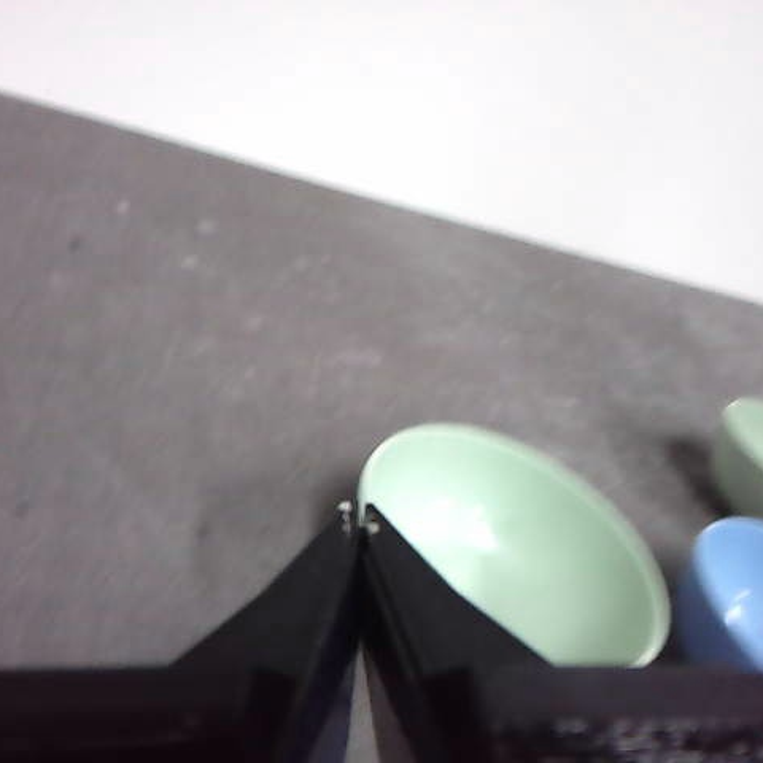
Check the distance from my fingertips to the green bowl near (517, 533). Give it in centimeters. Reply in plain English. From the fingertips, the distance to the green bowl near (517, 533) comes to 24.5 centimeters.
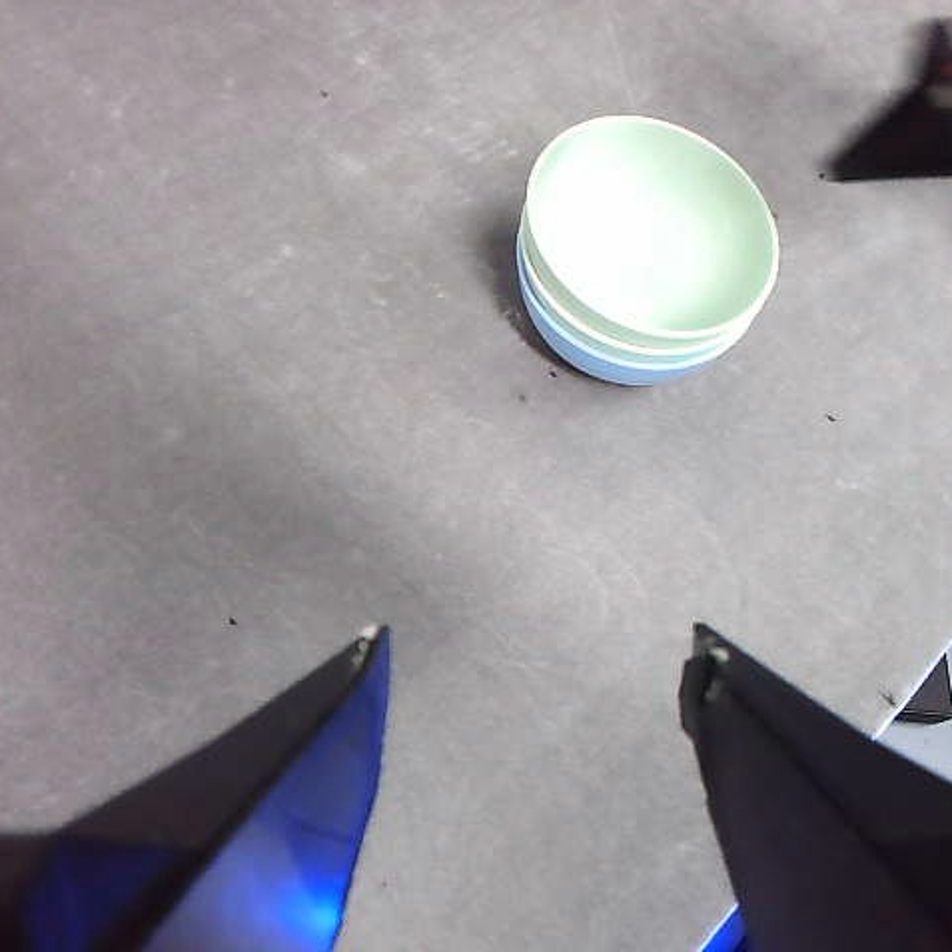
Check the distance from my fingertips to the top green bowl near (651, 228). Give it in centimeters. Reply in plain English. From the fingertips, the distance to the top green bowl near (651, 228) comes to 43.3 centimeters.
